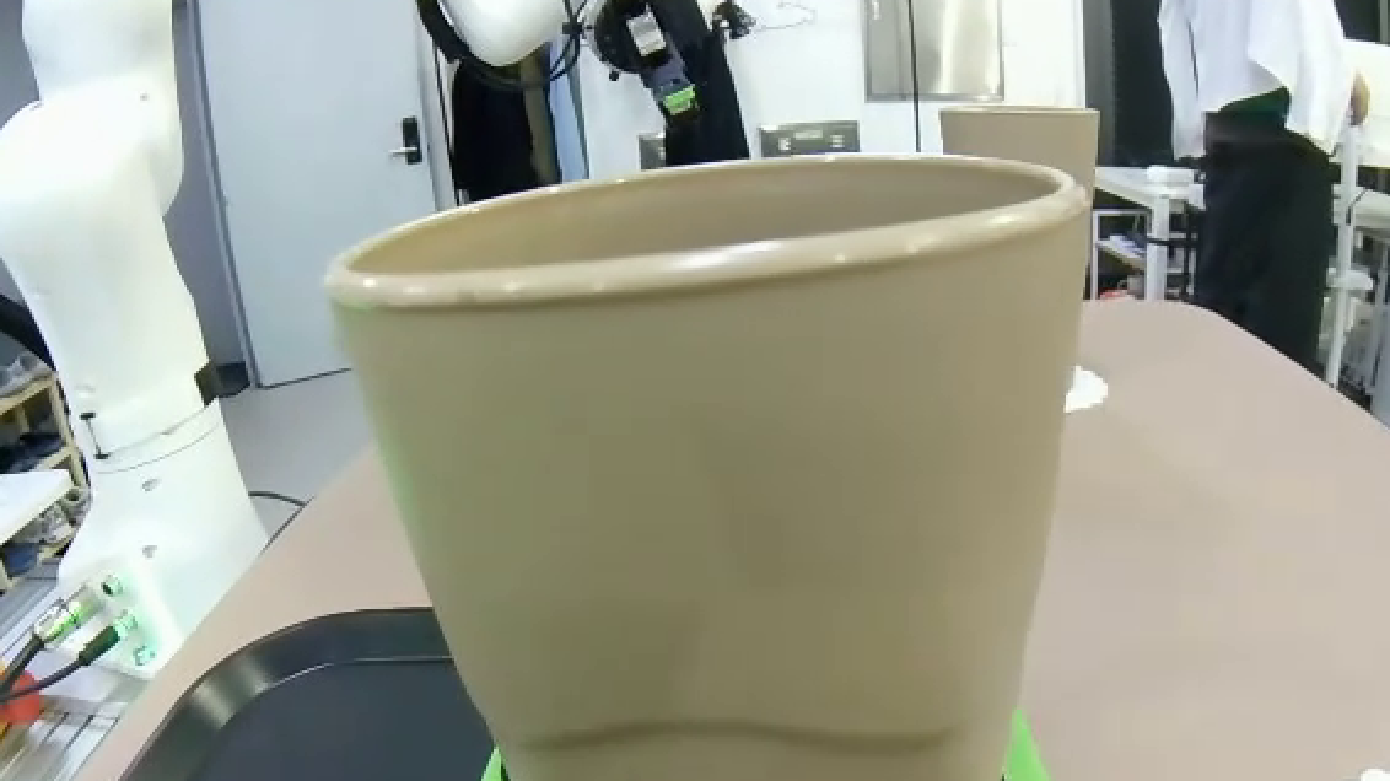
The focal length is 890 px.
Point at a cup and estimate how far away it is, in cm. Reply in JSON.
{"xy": [715, 423], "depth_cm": 6.3}
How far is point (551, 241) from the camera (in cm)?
11.5
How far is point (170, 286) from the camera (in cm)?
47.2
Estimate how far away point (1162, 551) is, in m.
0.319
